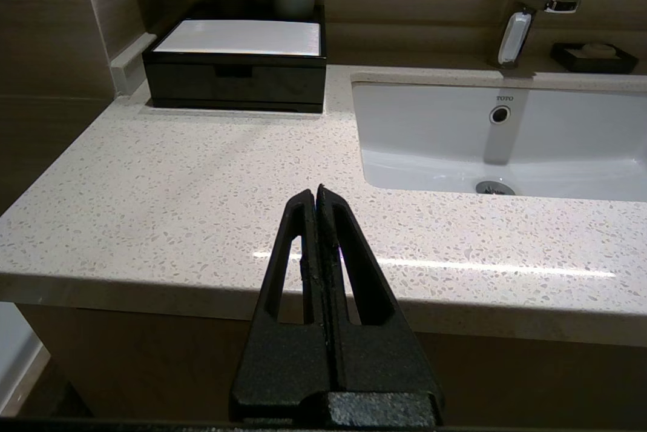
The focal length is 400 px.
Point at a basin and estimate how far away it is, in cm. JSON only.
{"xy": [561, 140], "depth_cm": 62.0}
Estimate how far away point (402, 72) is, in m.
0.60
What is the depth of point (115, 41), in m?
0.50
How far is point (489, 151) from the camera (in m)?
0.65
